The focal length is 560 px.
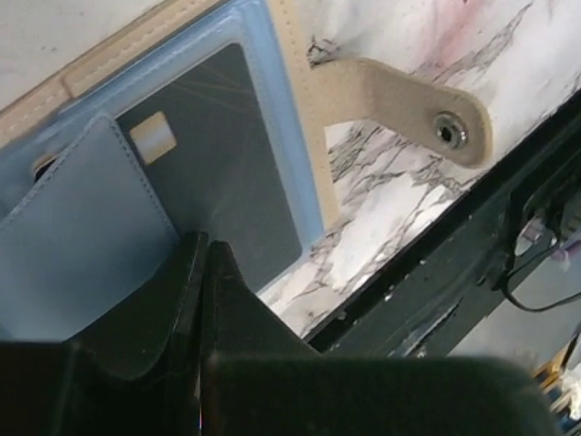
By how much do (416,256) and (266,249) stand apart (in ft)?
0.46

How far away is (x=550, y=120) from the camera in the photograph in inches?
12.90

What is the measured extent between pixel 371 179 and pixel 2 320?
13.7cm

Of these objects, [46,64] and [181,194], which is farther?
[181,194]

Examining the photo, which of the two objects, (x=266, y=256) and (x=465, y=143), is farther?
(x=266, y=256)

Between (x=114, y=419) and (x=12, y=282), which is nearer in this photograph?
(x=114, y=419)

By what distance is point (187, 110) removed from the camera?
0.12m

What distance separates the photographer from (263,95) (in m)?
0.14

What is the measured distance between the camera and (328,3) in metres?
0.15

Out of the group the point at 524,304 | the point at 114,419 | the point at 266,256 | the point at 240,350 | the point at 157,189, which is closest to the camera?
the point at 114,419

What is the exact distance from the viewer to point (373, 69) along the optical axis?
154 mm

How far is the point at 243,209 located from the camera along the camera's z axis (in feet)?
0.51

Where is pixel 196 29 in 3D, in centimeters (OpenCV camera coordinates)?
(-2.0, -4.1, 11.8)

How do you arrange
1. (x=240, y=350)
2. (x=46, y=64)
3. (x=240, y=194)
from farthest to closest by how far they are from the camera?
(x=240, y=194), (x=46, y=64), (x=240, y=350)

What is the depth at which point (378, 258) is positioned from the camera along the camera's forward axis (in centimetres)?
25.1

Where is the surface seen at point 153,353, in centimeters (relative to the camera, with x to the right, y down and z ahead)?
(-1.8, 1.8, 7.5)

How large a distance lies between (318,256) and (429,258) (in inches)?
3.89

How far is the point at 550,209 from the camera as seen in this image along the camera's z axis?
35.5 centimetres

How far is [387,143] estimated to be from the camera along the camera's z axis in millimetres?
208

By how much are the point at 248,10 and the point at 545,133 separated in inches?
10.26

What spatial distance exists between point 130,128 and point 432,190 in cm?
16.5

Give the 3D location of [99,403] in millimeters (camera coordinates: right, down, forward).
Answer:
(-15, 14, 42)

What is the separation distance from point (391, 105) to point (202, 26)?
0.197 ft
